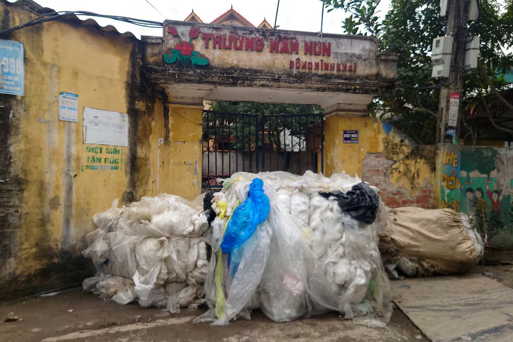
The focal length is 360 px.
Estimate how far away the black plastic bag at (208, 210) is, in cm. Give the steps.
Edges: (206, 192), (210, 225)
True size ≈ 37.1 cm
Apparent size = √((210 - 206)² + (225 - 192)²) = 33 px
Depth = focal length × true size / apparent size = 360 × 37.1 / 33 = 404.7 cm
